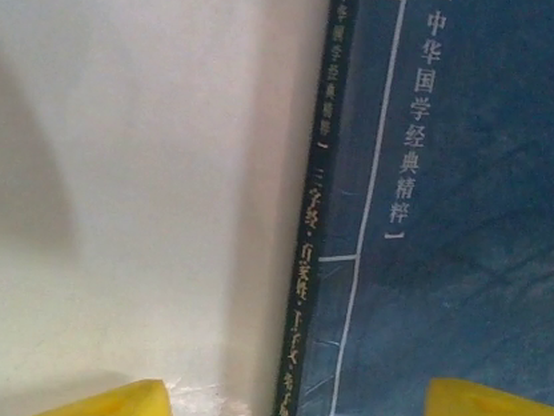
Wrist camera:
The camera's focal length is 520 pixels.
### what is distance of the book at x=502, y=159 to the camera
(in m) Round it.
0.11

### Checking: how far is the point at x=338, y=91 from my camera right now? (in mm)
92

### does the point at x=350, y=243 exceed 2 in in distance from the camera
yes

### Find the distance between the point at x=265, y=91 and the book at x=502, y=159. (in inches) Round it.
2

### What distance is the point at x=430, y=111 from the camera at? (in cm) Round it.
10

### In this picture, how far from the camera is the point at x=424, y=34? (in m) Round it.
0.09

